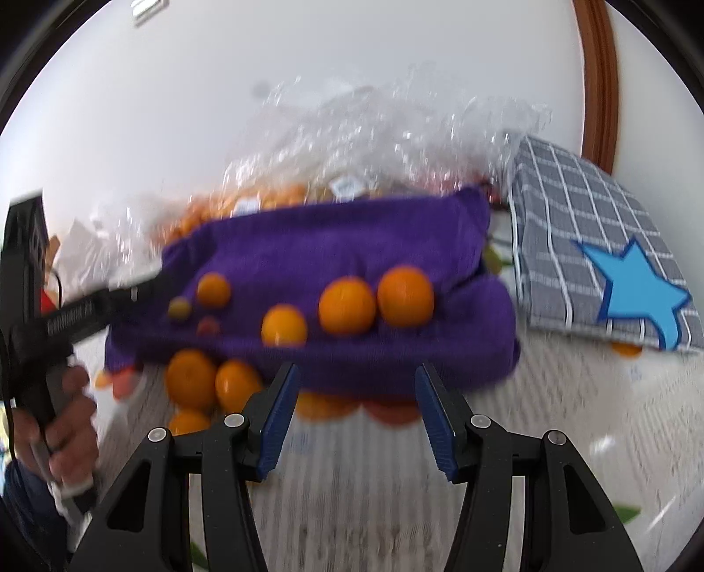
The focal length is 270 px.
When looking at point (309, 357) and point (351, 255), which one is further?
point (351, 255)

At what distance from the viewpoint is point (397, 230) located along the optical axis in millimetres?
282

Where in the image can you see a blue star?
(616,264)

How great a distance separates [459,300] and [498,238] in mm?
134

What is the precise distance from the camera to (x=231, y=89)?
321mm

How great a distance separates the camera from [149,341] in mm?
178

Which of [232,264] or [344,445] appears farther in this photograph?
[232,264]

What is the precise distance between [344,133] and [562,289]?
343 mm

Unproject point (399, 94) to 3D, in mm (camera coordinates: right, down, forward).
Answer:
(48, -224, 233)

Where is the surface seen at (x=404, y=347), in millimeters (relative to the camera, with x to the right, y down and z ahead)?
(25, 25, 138)

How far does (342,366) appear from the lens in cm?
14.3

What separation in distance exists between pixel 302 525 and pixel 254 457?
8.5 centimetres

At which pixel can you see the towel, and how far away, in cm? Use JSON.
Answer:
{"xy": [335, 247], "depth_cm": 27.9}

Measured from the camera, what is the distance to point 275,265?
274 millimetres

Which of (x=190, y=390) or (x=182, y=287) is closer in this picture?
(x=190, y=390)

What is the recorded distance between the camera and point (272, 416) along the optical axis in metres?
0.076

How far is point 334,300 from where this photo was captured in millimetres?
179

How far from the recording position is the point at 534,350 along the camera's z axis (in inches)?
6.18
